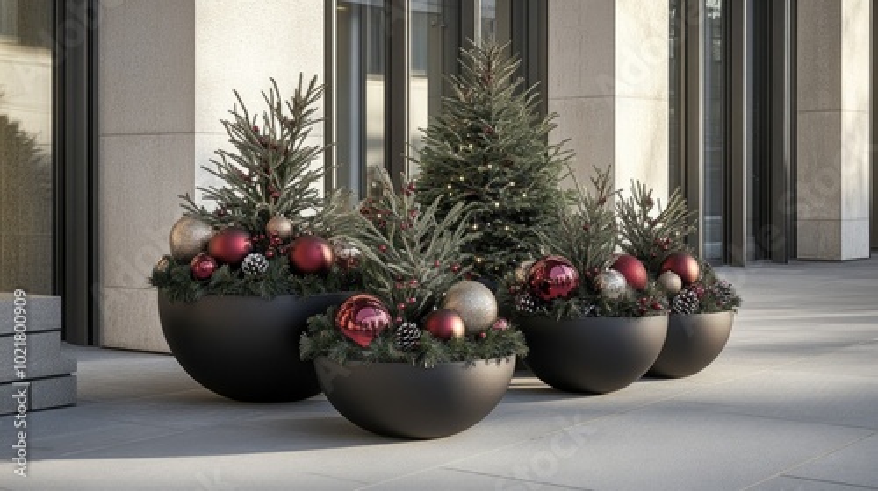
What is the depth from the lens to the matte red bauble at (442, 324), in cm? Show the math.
Edge pixels: (424, 325), (465, 324)
Actual span parallel to the image plane ~ 20.7 cm
Apparent span = sqrt((465 - 424)**2 + (325 - 324)**2) = 41 px
Focal length ~ 1370 px
Depth = focal length * actual span / apparent span = 1370 * 20.7 / 41 = 691.7 cm
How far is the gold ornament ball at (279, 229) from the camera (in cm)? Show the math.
Edge pixels: (265, 227), (293, 227)
Actual span parallel to the image plane ~ 16.9 cm
Apparent span = 293 - 265 = 28 px
Depth = focal length * actual span / apparent span = 1370 * 16.9 / 28 = 826.9 cm
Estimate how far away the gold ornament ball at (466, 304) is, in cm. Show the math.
Edge pixels: (453, 284), (491, 326)
Actual span parallel to the image plane ~ 29.3 cm
Apparent span = sqrt((491 - 453)**2 + (326 - 284)**2) = 57 px
Depth = focal length * actual span / apparent span = 1370 * 29.3 / 57 = 704.2 cm
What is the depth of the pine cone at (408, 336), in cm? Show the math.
Edge pixels: (406, 321), (406, 351)
Actual span parallel to the image plane ~ 15.2 cm
Apparent span = 351 - 321 = 30 px
Depth = focal length * actual span / apparent span = 1370 * 15.2 / 30 = 694.1 cm
